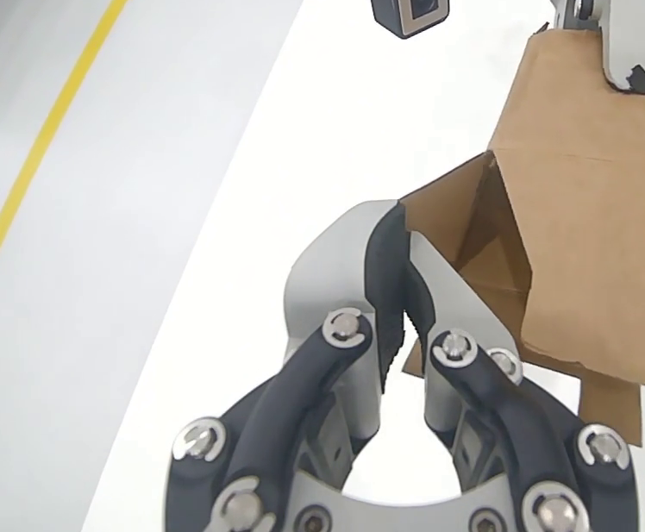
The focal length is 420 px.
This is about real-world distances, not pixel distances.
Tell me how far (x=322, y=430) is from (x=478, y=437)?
1.20 inches

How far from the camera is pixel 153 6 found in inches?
68.48

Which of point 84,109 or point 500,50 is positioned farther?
point 84,109

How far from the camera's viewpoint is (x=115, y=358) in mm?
1489

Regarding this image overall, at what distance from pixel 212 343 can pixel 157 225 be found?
108.4 cm

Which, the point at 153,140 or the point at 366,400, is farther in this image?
the point at 153,140

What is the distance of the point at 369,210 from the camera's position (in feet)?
0.381

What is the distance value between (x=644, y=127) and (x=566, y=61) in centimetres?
4.0

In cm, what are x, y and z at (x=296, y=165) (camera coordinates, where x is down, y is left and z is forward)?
(-13.3, 3.4, 55.1)

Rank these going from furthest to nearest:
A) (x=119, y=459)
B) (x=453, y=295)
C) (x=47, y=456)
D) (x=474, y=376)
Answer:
1. (x=47, y=456)
2. (x=119, y=459)
3. (x=453, y=295)
4. (x=474, y=376)

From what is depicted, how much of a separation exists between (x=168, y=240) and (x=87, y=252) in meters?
0.345

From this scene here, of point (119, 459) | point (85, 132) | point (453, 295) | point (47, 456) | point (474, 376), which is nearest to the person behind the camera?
point (474, 376)

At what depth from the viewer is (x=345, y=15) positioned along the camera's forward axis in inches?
22.24

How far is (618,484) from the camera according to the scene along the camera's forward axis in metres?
0.062

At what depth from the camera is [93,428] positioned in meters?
1.478

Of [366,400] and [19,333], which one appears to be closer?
[366,400]

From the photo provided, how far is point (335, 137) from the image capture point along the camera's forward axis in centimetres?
53.6

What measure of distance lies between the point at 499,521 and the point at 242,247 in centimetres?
51.8

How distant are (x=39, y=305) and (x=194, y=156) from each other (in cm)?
79.0

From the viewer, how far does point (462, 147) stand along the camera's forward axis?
0.466m

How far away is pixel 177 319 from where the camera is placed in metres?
0.575

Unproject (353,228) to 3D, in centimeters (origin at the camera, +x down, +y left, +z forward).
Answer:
(-1.0, -0.8, 11.1)

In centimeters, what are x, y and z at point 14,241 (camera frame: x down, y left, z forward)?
(-9.6, 118.8, 176.9)
